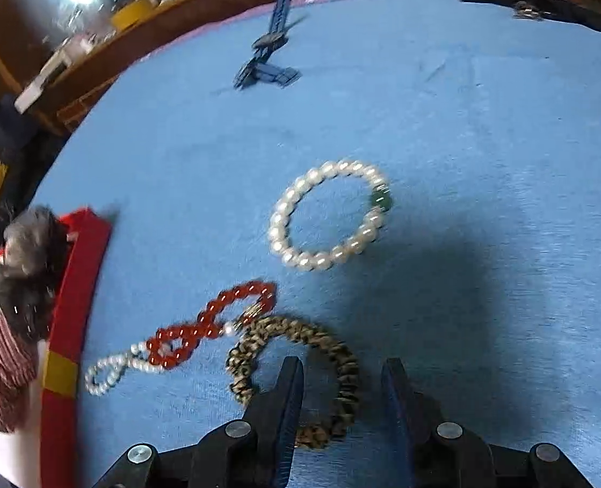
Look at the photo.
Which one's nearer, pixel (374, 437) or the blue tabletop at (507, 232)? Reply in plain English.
Of pixel (374, 437) and the blue tabletop at (507, 232), the shallower in depth is pixel (374, 437).
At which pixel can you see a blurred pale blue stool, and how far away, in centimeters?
This photo doesn't show any blurred pale blue stool.
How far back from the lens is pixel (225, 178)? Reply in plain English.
Along the camera's viewing axis, pixel (225, 178) is 22.9 cm out.
